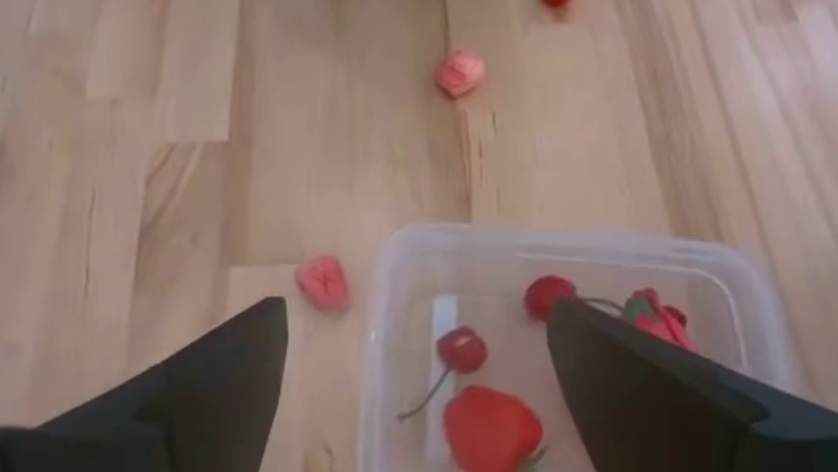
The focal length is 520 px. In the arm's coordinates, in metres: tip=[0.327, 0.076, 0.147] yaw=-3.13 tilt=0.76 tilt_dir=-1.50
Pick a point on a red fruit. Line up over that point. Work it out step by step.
Red fruit: pixel (493, 426)
Spot straight below the gripper: (416, 388)
Offset right in the picture ≈ 0.032 m
Offset up in the picture ≈ -0.018 m
Picture right, in the arm's axes = (cos(yaw), sin(yaw)) = (cos(-3.13), sin(-3.13)) = (-1.000, -0.012)
Picture up, in the arm's axes = (-sin(yaw), cos(yaw)) = (0.012, -1.000)
Move = offset right · picture right + offset up · picture up = 0.032 · (-1.000, -0.012) + (-0.018) · (0.012, -1.000) = (-0.032, 0.018) m
Target = tip + move = (0.327, 0.076) + (-0.032, 0.018) = (0.295, 0.094) m
Distance to move = √((-0.032)² + 0.018²) = 0.037 m
Already lined up (within 0.02 m)? 0.037 ≥ 0.02, so no
